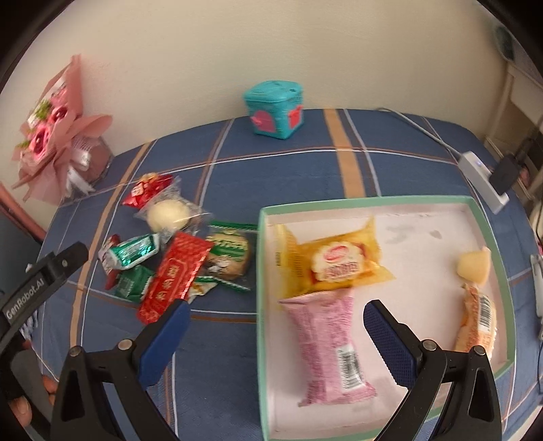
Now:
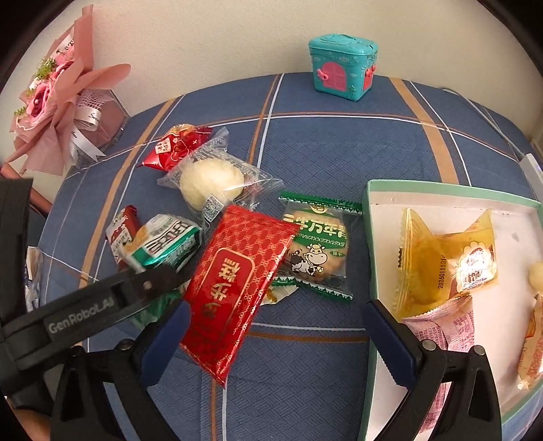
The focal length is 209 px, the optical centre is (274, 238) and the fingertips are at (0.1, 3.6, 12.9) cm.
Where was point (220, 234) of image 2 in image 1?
[170, 250]
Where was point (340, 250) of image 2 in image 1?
[241, 258]
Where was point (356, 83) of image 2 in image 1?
[281, 125]
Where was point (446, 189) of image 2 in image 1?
[334, 204]
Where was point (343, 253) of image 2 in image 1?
[242, 259]
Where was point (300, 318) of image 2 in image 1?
[221, 305]
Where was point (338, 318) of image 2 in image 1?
[244, 305]
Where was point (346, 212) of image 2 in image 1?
[249, 232]
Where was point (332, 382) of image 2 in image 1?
[242, 352]
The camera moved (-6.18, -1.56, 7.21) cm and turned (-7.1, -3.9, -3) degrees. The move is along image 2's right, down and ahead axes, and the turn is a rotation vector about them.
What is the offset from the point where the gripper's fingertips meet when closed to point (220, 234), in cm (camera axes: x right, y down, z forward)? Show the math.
Match in image 1: (170, 250)
Lens distortion: too large to triangulate
Depth by eye ≈ 13.8 cm
Right of the camera = (x - centre x) · depth / focal length = (220 - 274) · 13.8 / 209 = -3.6 cm
Down from the camera = (y - centre y) · depth / focal length = (234 - 238) · 13.8 / 209 = -0.3 cm
From the fingertips = (right, down, depth) - fingertips = (-3.6, -0.3, 13.8) - (0.1, 3.6, 12.9) = (-3.7, -3.9, 0.9) cm
Is that point where the fingertips would close? no
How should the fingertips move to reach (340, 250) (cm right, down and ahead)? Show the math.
Match in image 1: (241, 258)
Lens distortion: small
Corrected for the turn = (241, 258) rotated by (7.1, 3.9, 3) degrees = (255, 231)
Disparity in x = 255 - 340 = -85 px
Pixels from centre = 255 - 274 = -19 px
Depth = (focal length · move right - pixels from centre · move ahead) / disparity = (209 · (-6.18) - (-19) · 7.21) / (-85) = (-1291.62 - (-136.99)) / (-85) = -1154.63 / (-85) = 13.6 cm
Right of the camera = (x - centre x) · depth / focal length = (340 - 274) · 13.6 / 209 = 4.3 cm
Down from the camera = (y - centre y) · depth / focal length = (250 - 238) · 13.6 / 209 = 0.8 cm
From the fingertips = (right, down, depth) - fingertips = (4.3, 0.8, 13.6) - (0.1, 3.6, 12.9) = (4.2, -2.8, 0.7) cm
Is that point where the fingertips would close? no
